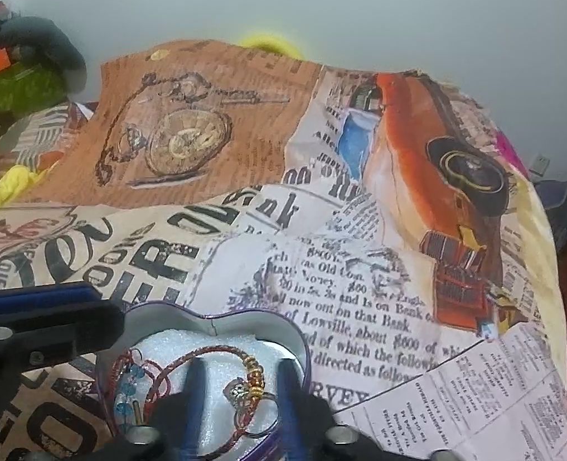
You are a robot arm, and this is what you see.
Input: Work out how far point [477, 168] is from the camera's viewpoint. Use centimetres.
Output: 46.9 cm
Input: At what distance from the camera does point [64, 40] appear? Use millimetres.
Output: 1153 mm
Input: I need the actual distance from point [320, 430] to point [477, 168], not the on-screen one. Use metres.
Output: 0.510 m
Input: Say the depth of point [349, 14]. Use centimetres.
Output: 106.8 cm
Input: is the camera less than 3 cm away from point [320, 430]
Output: no
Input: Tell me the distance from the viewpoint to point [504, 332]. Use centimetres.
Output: 19.4 cm
